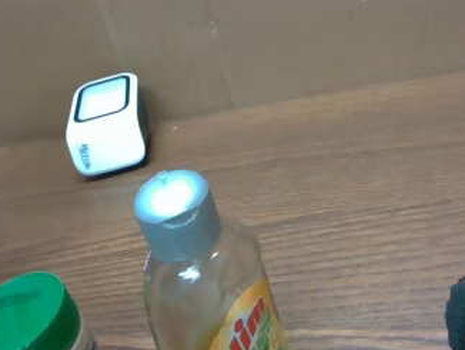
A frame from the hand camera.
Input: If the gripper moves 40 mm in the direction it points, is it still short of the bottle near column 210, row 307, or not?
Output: Yes.
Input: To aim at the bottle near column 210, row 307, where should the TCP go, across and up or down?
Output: 7 mm left; 72 mm down.
